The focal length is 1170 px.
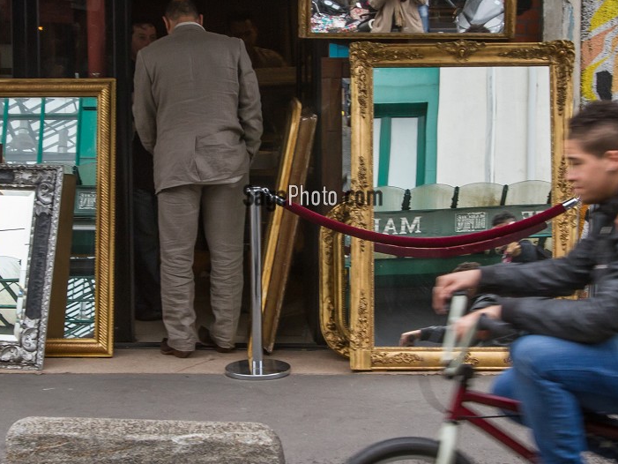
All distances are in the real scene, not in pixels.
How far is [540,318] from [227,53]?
364 centimetres

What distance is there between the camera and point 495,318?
3.57 metres

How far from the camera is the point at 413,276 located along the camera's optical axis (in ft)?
21.0

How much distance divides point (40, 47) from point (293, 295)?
7.33ft

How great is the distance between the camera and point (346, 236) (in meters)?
6.57

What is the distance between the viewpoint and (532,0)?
6684 millimetres

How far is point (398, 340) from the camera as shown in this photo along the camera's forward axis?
640 centimetres

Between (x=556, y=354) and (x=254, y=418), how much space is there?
235 cm

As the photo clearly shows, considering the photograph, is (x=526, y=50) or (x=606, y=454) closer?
(x=606, y=454)

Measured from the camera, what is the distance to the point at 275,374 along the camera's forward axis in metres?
6.39

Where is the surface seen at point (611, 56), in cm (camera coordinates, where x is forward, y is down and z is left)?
(661, -100, -172)

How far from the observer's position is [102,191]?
22.1 ft

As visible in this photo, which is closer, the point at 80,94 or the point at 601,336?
the point at 601,336

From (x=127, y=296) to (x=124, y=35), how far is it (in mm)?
1574

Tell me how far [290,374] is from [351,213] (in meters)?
0.94

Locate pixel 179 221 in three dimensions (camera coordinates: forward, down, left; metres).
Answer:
(6.75, -0.06, 0.75)

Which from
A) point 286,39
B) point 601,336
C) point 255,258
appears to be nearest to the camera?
point 601,336

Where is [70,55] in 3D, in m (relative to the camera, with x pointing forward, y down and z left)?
(6.97, -1.06, 1.42)

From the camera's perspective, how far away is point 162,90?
6.68m

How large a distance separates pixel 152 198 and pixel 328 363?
182cm

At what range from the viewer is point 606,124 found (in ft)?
11.8

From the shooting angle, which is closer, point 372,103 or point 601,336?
point 601,336

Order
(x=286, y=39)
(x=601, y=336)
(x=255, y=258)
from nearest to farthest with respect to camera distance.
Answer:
(x=601, y=336) < (x=255, y=258) < (x=286, y=39)
